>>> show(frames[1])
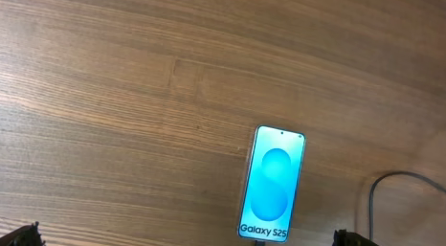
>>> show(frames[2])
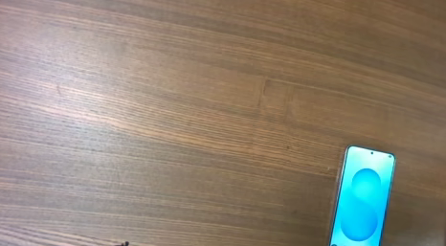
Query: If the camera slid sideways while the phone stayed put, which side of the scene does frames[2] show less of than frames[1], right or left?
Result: right
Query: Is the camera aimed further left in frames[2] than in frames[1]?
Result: yes
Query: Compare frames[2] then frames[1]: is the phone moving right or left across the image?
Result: left
